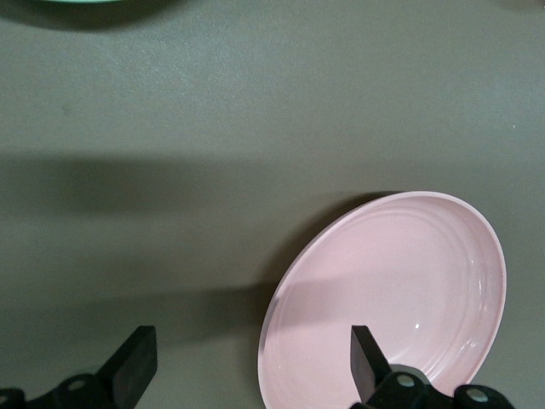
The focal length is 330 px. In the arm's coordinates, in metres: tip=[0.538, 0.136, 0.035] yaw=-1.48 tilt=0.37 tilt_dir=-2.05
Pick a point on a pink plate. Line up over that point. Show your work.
Pink plate: pixel (410, 266)
Where the gripper would land: (236, 291)
Gap right in the image ≈ 0.129 m
Gap up in the image ≈ -0.005 m, after correcting for the viewing angle (in raw pixels, the point is above the landing spot)
Image right, in the arm's axes = (cos(yaw), sin(yaw)) = (cos(-1.48), sin(-1.48)) = (0.091, -0.996)
Image up, in the arm's axes = (-sin(yaw), cos(yaw)) = (0.996, 0.091)
Move = gap right * image right + gap up * image up = 0.129 * (0.091, -0.996) + (-0.005) * (0.996, 0.091) = (0.007, -0.129) m
Goal = tip + move = (0.538, 0.136) + (0.007, -0.129) = (0.545, 0.007) m
Length of the move = sqrt(0.007^2 + (-0.129)^2) = 0.129 m
Lined up before the move (within 0.02 m)? 0.129 >= 0.02, so no
